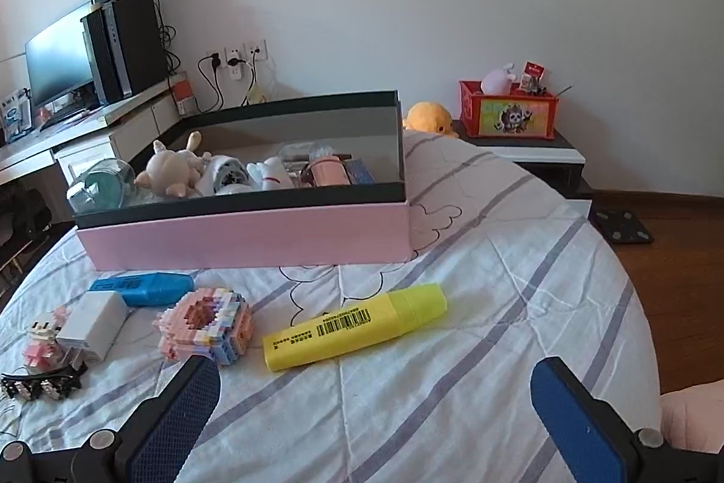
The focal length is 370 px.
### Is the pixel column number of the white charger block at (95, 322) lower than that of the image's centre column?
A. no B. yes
B

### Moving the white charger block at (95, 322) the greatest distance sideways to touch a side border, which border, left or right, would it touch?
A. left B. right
B

